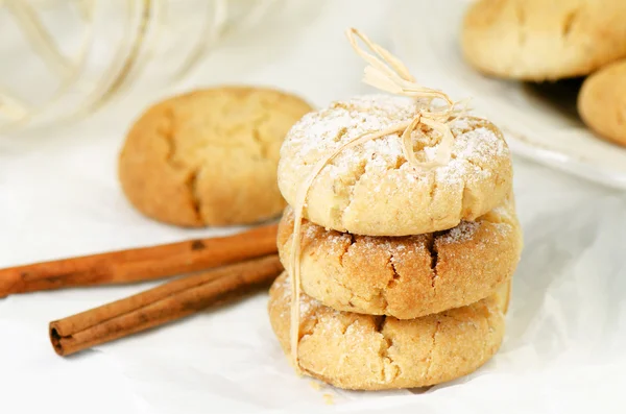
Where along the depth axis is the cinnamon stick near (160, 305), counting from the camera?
28.5 centimeters

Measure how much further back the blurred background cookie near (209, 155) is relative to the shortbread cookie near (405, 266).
9.4 centimeters

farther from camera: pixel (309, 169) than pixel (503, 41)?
nope

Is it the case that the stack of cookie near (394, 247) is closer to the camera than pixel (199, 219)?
yep

